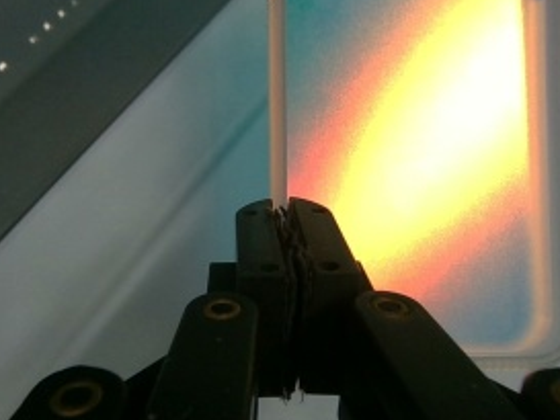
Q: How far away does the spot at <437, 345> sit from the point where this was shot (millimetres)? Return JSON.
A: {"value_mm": 62}
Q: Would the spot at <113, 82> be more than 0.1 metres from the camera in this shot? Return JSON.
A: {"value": true}
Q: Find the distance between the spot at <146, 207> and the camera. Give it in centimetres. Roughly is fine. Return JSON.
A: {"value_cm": 15}
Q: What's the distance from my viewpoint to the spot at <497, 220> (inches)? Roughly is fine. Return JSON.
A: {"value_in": 4}
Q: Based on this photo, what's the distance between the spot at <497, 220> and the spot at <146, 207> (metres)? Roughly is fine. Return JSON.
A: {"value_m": 0.11}
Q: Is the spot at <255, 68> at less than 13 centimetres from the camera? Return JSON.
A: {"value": false}
